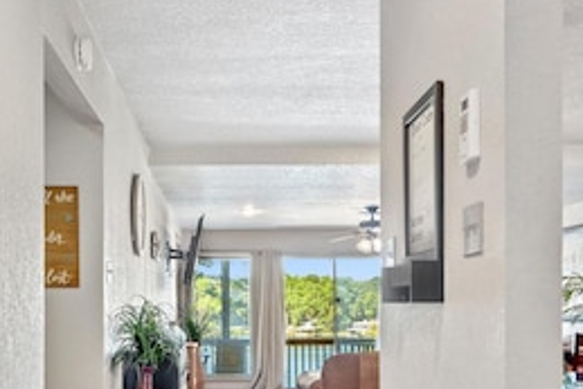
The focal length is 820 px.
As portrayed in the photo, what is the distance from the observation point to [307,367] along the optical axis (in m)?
12.3

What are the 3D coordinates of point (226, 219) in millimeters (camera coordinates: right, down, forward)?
(-882, 353, 11075)

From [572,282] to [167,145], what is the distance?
4571mm

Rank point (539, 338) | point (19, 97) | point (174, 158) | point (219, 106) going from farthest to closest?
point (174, 158)
point (219, 106)
point (19, 97)
point (539, 338)

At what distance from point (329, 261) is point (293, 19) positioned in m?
8.75

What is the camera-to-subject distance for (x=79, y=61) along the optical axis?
349cm

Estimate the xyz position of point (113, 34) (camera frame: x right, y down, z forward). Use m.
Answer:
(-0.83, -0.73, 3.96)

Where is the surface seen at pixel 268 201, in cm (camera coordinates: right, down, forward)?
(-25, 9, 906)

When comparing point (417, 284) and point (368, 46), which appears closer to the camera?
point (417, 284)

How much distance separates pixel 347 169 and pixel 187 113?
1791mm

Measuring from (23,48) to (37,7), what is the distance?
24 cm

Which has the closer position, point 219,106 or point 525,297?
point 525,297

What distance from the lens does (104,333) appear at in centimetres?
407

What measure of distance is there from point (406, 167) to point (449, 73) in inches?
22.2

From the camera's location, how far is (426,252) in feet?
7.77

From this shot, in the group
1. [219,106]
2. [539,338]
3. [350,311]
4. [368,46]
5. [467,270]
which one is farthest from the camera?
[350,311]

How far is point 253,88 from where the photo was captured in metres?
4.87

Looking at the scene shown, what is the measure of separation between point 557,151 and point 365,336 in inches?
424

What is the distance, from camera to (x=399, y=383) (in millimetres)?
2732

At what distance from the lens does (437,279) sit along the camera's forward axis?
222 cm

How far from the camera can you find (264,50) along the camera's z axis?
4171 millimetres

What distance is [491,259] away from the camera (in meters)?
1.78

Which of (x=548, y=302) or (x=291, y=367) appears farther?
(x=291, y=367)
